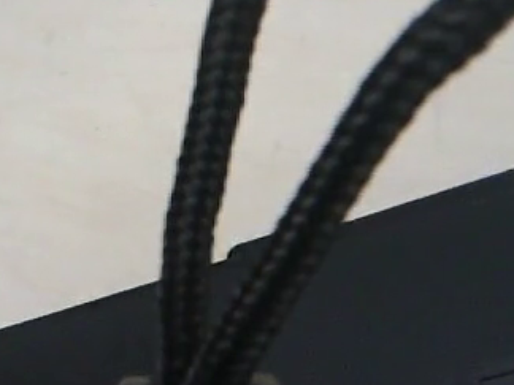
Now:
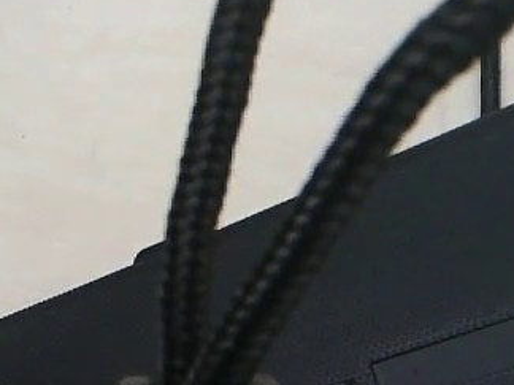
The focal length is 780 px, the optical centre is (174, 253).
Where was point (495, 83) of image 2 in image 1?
out of view
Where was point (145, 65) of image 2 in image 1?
hidden
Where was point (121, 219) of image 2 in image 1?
hidden
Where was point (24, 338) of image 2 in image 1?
[105, 330]
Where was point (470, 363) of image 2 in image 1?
out of view
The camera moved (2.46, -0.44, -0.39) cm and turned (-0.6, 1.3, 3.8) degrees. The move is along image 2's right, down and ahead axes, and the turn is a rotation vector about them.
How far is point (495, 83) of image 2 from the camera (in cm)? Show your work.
Same point in image 1: out of view, so can't triangulate
Depth by eye ~ 29.6 cm
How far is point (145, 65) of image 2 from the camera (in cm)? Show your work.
Same point in image 1: hidden, so can't triangulate
Depth by eye ~ 37.4 cm
